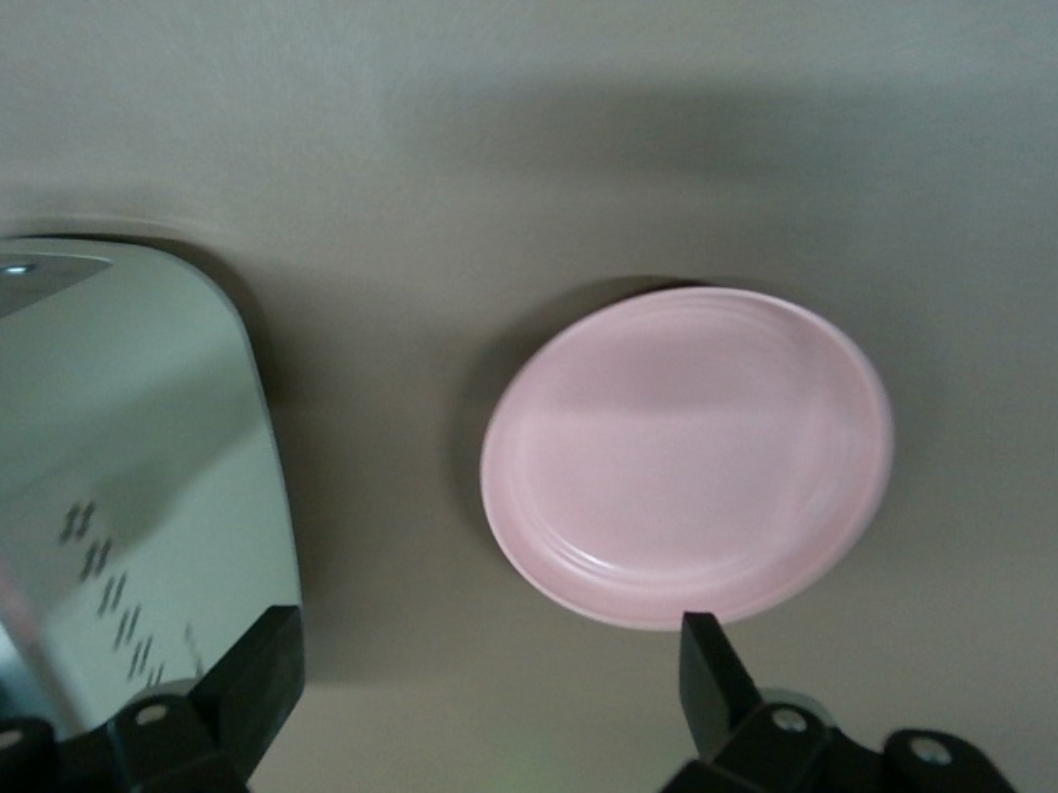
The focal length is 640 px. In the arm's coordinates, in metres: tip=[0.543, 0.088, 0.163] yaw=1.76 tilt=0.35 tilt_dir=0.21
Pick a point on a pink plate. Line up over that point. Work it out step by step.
Pink plate: pixel (685, 458)
Spot straight below the gripper: (507, 401)
Offset right in the image: about 0.091 m
Offset up in the image: about -0.042 m
Image right, in the arm's axes = (cos(yaw), sin(yaw)) = (cos(1.76), sin(1.76)) = (-0.188, 0.982)
Image up, in the arm's axes = (-sin(yaw), cos(yaw)) = (-0.982, -0.188)
Move = offset right * image right + offset up * image up = 0.091 * (-0.188, 0.982) + (-0.042) * (-0.982, -0.188) = (0.024, 0.097) m
New position = tip + move = (0.543, 0.088) + (0.024, 0.097) = (0.567, 0.185) m
Length of the move = sqrt(0.024^2 + 0.097^2) = 0.100 m
Lined up before moving (within 0.02 m)? 0.100 >= 0.02, so no
